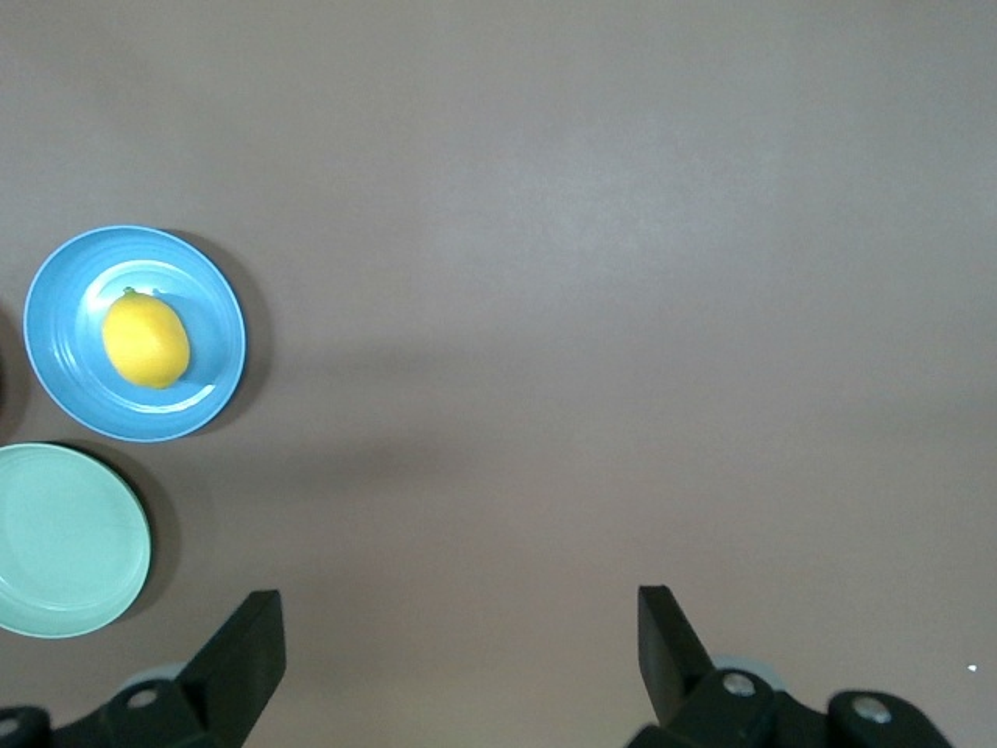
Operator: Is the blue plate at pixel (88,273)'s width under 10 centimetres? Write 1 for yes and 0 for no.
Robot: 0
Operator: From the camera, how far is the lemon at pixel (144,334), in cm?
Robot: 49.9 centimetres
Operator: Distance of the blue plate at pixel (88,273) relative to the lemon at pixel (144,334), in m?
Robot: 0.105 metres
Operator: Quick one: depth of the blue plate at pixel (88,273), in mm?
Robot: 541 millimetres
